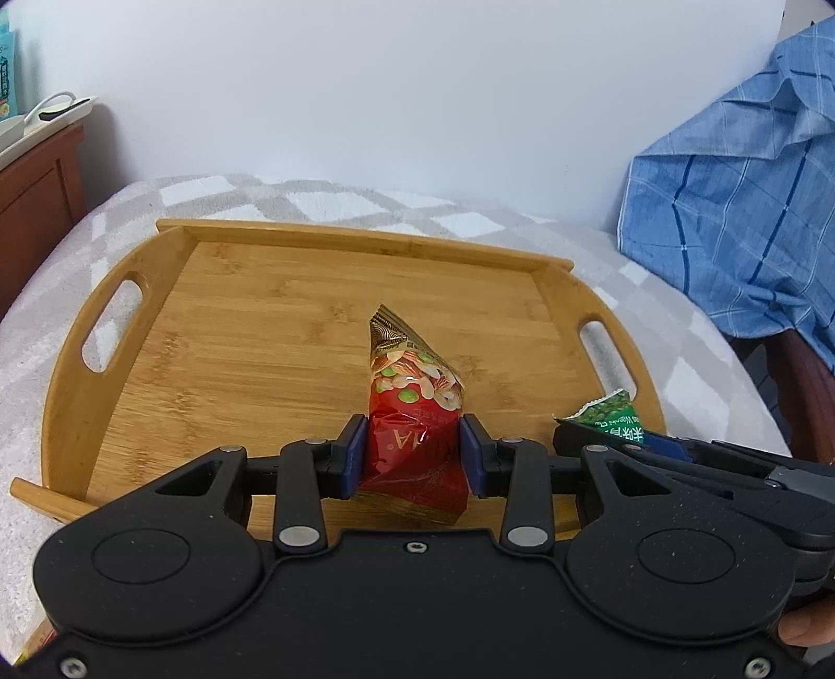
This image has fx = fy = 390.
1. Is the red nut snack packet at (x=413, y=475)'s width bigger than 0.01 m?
Yes.
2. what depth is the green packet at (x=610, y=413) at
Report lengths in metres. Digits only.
0.190
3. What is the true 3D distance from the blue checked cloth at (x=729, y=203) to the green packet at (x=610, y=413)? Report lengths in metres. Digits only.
0.583
